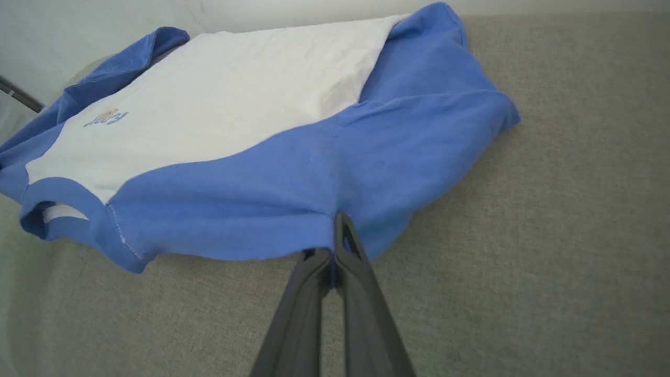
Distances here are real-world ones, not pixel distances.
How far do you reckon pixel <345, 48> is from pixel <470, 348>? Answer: about 28.1 centimetres
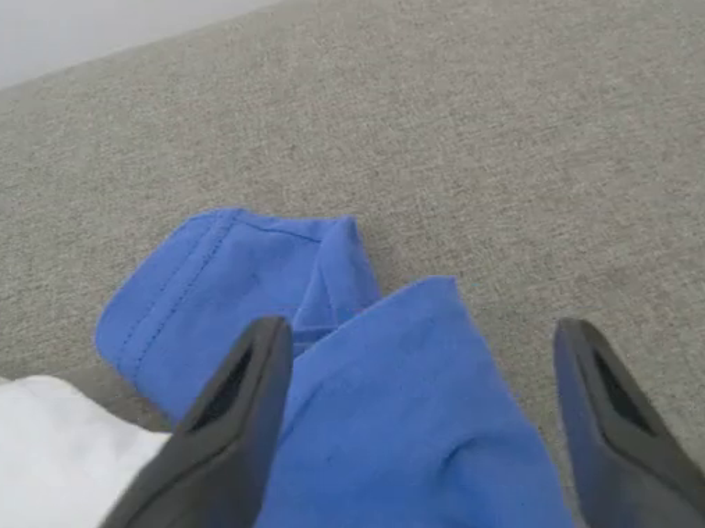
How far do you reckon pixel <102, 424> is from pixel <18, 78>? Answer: about 38.0 centimetres
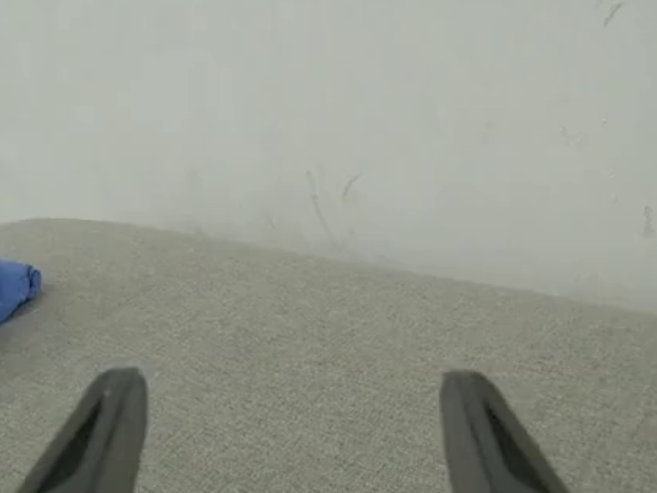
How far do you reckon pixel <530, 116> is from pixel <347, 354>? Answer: about 22.7 centimetres
